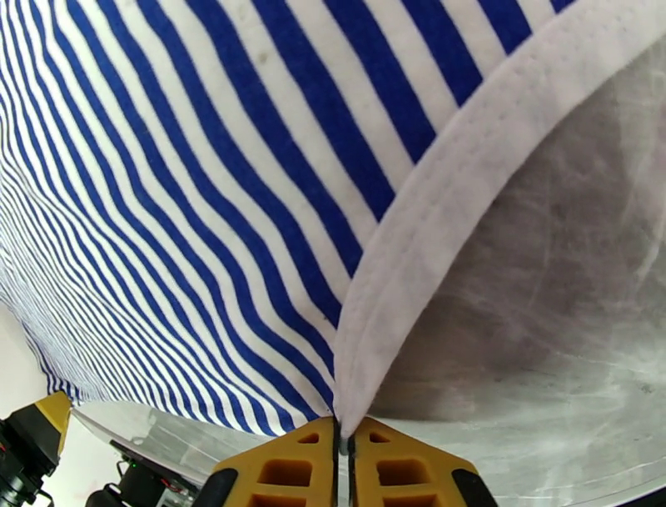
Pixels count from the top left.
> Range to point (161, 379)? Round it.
13 cm.
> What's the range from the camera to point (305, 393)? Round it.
9 cm.
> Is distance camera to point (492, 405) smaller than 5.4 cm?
No.
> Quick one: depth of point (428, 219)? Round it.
5 cm.
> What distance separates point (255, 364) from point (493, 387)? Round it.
6 cm.
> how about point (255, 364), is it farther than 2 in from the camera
Yes.
